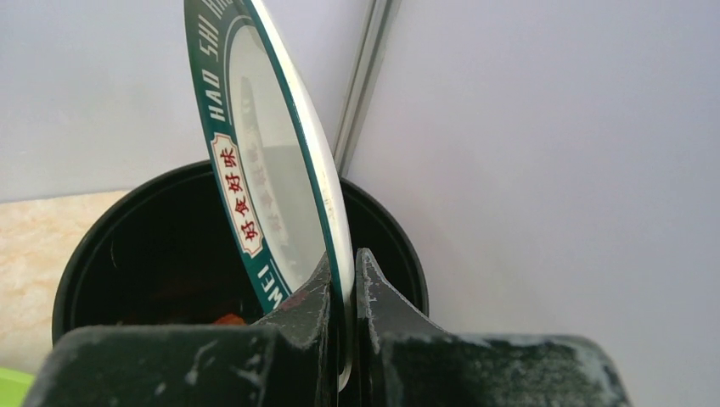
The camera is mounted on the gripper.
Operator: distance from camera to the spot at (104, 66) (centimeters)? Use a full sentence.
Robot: The spot at (104, 66) sits 45 cm from the camera.
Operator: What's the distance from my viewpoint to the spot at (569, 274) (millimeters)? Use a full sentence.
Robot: The distance from the camera to the spot at (569, 274) is 331 mm.
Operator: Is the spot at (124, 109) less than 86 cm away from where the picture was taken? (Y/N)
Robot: Y
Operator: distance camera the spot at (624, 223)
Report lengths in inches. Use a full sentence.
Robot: The z-distance from the camera to the spot at (624, 223) is 11 in.
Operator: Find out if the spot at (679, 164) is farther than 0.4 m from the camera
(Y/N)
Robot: N
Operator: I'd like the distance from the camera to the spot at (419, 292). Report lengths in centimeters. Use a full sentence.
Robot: The spot at (419, 292) lies at roughly 28 cm from the camera.
